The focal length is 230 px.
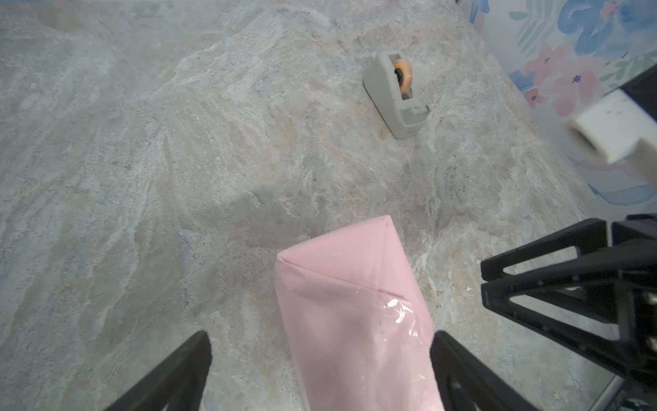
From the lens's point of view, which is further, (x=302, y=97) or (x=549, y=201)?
(x=549, y=201)

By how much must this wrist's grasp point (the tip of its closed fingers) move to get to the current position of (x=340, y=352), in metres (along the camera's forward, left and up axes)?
(0.025, -0.010, -0.018)

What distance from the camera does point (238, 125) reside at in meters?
0.303

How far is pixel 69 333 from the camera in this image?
19.7 cm

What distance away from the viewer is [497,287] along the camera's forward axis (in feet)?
0.492

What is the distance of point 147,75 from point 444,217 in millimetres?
438

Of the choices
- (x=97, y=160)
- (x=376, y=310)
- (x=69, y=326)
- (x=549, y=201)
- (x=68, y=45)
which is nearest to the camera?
(x=376, y=310)

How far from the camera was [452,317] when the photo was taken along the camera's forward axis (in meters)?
0.287

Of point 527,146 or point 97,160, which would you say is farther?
point 527,146

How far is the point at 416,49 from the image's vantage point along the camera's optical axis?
1.490 ft

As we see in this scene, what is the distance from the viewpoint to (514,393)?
0.205 feet

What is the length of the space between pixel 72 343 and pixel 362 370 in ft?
0.812

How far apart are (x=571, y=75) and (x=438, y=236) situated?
1.532 ft

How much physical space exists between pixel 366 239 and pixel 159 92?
12.52 inches

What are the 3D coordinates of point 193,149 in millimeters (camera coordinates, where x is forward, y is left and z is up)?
(277, 156, 68)

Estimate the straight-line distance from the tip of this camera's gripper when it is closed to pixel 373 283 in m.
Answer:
0.048

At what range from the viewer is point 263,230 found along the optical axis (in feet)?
0.871

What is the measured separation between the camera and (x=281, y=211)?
278mm

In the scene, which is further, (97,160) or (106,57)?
(106,57)

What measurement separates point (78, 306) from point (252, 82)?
0.998 feet

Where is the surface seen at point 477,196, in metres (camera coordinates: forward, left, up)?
(0.365, -0.245, 0.020)

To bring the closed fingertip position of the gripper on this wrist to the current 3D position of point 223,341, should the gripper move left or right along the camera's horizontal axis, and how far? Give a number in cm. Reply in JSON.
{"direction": "left", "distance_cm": 9.4}

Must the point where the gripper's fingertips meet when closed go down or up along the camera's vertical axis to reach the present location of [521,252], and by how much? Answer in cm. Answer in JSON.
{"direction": "up", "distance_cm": 2.0}

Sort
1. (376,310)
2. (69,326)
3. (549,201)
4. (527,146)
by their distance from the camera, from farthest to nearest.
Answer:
(527,146), (549,201), (69,326), (376,310)

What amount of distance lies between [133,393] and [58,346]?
0.221m

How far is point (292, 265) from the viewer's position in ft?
0.421

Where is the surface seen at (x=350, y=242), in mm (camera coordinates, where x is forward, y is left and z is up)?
(138, -16, -18)
